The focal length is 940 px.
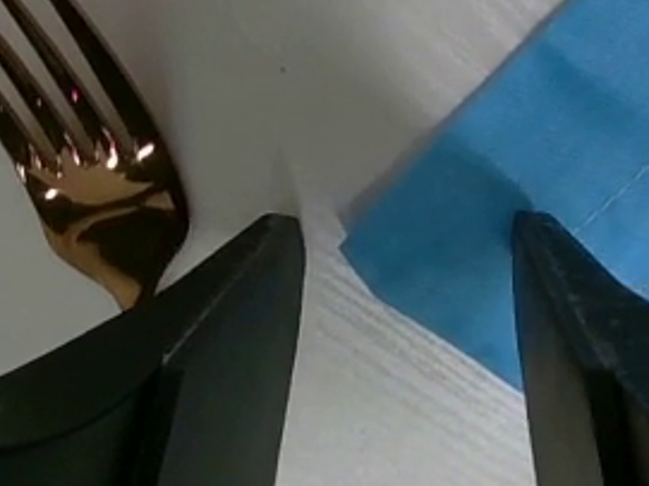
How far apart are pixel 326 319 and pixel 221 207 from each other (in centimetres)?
2.7

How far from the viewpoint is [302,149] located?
5.73 inches

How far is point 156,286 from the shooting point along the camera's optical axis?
16.1 cm

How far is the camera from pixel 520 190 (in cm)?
14.6

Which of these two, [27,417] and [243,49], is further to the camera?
[243,49]

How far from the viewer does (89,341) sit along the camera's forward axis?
0.318 feet

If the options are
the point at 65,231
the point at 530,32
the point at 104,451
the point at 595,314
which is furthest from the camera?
the point at 65,231

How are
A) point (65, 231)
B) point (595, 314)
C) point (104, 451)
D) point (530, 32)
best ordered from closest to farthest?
point (104, 451), point (595, 314), point (530, 32), point (65, 231)

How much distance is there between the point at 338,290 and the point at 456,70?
1.70 inches

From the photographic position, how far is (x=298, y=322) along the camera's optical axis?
0.478ft

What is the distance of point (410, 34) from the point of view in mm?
135

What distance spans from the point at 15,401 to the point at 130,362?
0.01 m

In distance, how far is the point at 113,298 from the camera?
161mm

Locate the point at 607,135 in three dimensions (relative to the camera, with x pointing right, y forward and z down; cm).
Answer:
(4.4, 14.0, -1.6)

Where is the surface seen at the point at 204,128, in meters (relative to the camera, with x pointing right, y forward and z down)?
(-0.018, 0.145, -0.018)

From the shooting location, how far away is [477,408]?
16.9 centimetres

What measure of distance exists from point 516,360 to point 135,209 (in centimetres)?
6.9

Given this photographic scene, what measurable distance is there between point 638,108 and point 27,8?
9.1 cm

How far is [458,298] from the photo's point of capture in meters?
0.16

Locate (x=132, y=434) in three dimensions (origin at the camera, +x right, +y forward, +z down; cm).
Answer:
(-1.4, 7.4, 1.4)

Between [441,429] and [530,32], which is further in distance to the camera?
[441,429]

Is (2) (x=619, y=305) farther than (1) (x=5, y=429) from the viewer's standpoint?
Yes
